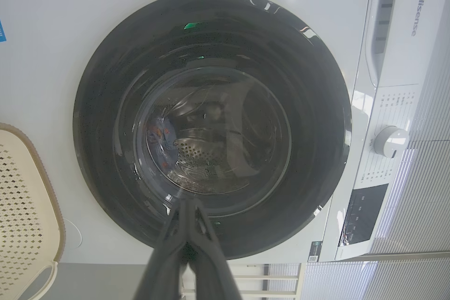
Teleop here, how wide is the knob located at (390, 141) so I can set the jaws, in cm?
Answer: 5.7 centimeters
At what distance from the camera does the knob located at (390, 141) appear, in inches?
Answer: 15.6 inches
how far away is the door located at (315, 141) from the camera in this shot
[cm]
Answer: 38.4 centimeters
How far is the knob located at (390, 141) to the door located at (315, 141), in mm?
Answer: 146 millimeters
